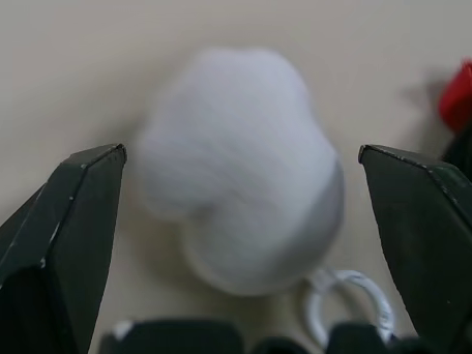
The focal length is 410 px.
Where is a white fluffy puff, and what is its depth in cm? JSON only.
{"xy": [237, 163], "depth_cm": 9.1}
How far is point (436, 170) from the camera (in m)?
0.076
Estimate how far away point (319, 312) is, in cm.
10.8
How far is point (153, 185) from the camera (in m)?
0.093
